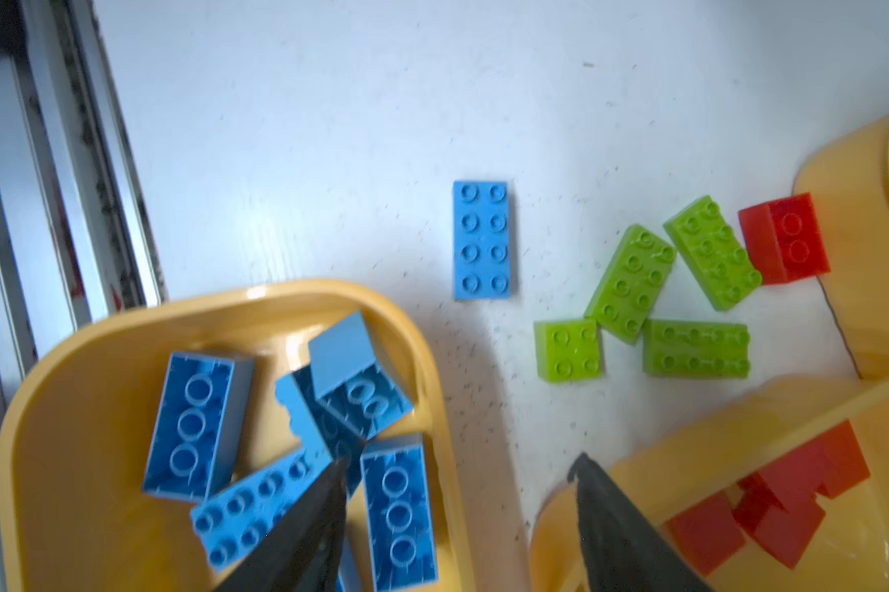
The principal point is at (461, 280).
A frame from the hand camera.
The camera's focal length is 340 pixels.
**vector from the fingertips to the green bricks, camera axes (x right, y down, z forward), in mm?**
103, -49, 116

